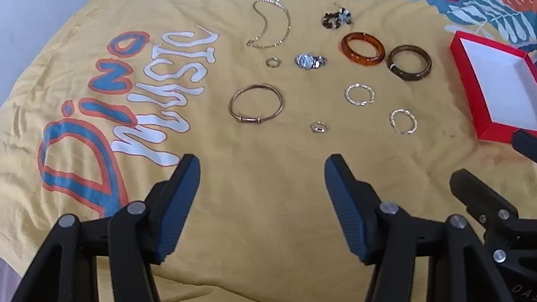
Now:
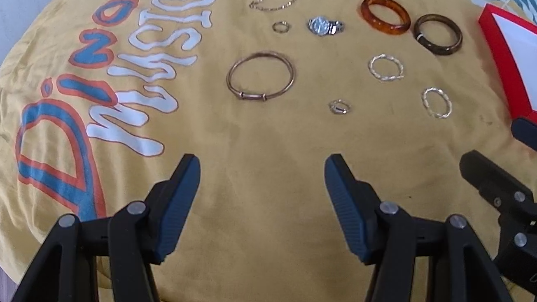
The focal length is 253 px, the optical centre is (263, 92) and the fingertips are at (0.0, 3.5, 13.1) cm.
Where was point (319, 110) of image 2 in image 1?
[303, 130]
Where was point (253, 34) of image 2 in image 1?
[250, 69]
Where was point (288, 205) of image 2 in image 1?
[278, 201]
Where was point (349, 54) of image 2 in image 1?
[329, 84]
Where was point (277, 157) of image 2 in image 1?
[269, 166]
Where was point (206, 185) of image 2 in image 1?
[214, 187]
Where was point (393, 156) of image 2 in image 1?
[363, 165]
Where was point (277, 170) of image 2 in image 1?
[269, 175]
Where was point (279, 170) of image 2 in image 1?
[270, 175]
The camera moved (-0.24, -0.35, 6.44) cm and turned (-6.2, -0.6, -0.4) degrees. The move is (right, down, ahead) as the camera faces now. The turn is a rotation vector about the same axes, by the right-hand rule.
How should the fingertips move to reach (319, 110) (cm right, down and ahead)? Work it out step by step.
Match in image 1: (303, 130)
Lens distortion: small
With the camera's turn undone = (303, 130) rotated by (6.2, 0.6, 0.4) degrees = (305, 103)
Parallax in x = 305 - 319 = -14 px
Pixels from centre = 305 - 263 = 42 px
Depth = (focal length * move right - pixels from centre * move ahead) / parallax = (253 * (-0.24) - 42 * 6.44) / (-14) = (-60.72 - 270.48) / (-14) = -331.2 / (-14) = 23.7 cm
Right of the camera: about 5.4 cm
Down from the camera: about 1.8 cm
Offset = (right, down, depth) - fingertips = (5.4, 1.8, 23.7) - (0.0, 3.5, 13.1) = (5.4, -1.7, 10.6) cm
Between the fingers? no
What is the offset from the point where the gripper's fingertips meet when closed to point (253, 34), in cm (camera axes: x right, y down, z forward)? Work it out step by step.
Match in image 1: (250, 69)
Lens distortion: small
With the camera's turn undone = (250, 69) rotated by (6.2, 0.6, 0.4) degrees = (253, 41)
Parallax in y = 41 - 34 = 7 px, too small to triangulate
Depth by eye: about 30.5 cm
Right of the camera = (x - centre x) * depth / focal length = (253 - 263) * 30.5 / 253 = -1.2 cm
Down from the camera = (y - centre y) * depth / focal length = (34 - 92) * 30.5 / 253 = -7.0 cm
Offset = (right, down, depth) - fingertips = (-1.2, -7.0, 30.5) - (0.0, 3.5, 13.1) = (-1.2, -10.5, 17.4) cm
Between the fingers? no
